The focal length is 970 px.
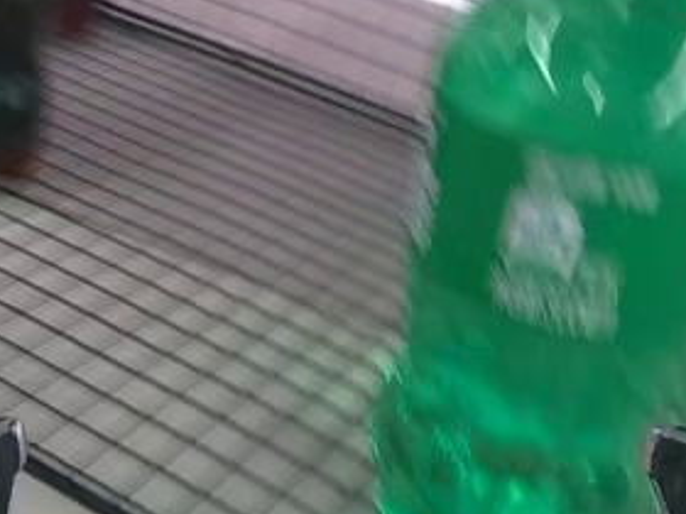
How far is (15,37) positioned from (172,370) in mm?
111

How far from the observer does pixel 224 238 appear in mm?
310

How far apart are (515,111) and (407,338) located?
5.1 cm

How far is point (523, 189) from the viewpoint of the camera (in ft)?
0.52

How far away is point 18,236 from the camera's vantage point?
0.28 metres

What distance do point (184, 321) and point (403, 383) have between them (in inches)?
3.68

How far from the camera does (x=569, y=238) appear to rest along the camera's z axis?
0.16 meters

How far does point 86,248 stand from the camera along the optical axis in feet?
0.94

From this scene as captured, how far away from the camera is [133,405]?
226 millimetres

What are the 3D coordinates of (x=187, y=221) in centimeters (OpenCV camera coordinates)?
(-5.1, -1.1, 31.5)

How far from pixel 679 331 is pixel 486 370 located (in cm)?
3.3

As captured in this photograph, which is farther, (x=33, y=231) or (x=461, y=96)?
(x=33, y=231)

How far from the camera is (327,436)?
0.23 m

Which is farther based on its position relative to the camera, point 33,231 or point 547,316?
point 33,231

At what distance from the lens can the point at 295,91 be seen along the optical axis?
0.44 metres

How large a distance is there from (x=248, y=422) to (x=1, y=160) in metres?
0.12

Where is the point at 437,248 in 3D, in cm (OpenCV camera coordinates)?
(1.6, -0.1, 17.1)

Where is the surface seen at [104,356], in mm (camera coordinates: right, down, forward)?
(-60, 25, 240)

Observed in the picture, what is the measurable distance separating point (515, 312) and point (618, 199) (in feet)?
0.09

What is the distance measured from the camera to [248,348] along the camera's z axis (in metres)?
0.26
